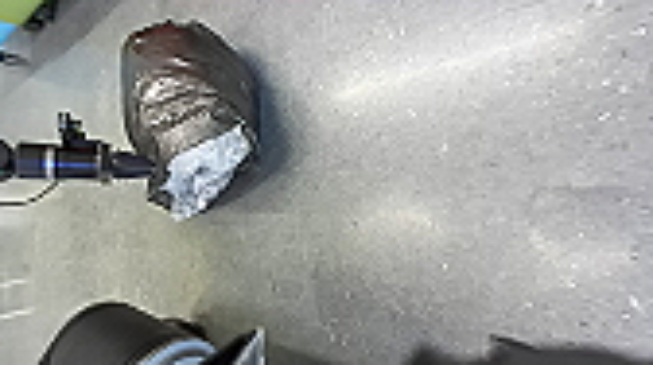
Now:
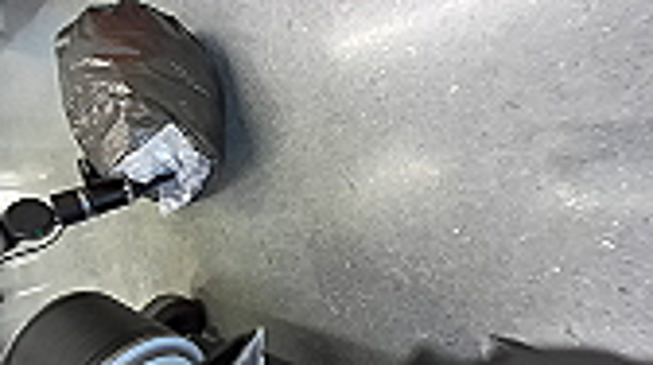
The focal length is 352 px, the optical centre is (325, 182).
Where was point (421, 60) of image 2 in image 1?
[418, 122]
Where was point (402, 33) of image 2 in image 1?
[404, 98]
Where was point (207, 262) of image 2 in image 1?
[212, 288]
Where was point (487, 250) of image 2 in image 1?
[472, 285]
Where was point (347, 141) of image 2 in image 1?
[353, 184]
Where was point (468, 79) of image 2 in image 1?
[456, 140]
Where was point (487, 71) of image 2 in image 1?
[472, 136]
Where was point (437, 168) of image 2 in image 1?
[430, 212]
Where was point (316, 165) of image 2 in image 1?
[324, 203]
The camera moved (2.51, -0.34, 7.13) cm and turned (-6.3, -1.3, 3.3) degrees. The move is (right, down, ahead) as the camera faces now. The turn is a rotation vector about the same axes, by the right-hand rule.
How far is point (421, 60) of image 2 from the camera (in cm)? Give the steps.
In image 1: (418, 122)
Lens distortion: small
With the camera's turn undone = (418, 122) rotated by (6.3, 1.3, -3.3) degrees = (424, 75)
Parallax in y = 75 - 60 = 15 px
Pixels from centre = 75 - 182 = -107 px
Depth = (focal length * move down - pixels from centre * move ahead) / parallax = (352 * (-0.34) - (-107) * 7.13) / 15 = (-119.68 - (-762.91)) / 15 = 643.23 / 15 = 42.9 cm
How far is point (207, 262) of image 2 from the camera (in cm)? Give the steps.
In image 1: (212, 288)
Lens distortion: small
With the camera's turn undone = (212, 288) rotated by (6.3, 1.3, -3.3) degrees = (229, 252)
Parallax in x = 229 - 207 = 22 px
Pixels from centre = 229 - 325 = -96 px
Depth = (focal length * move right - pixels from centre * move ahead) / parallax = (352 * 2.51 - (-96) * 7.13) / 22 = (883.52 - (-684.48)) / 22 = 1568 / 22 = 71.3 cm
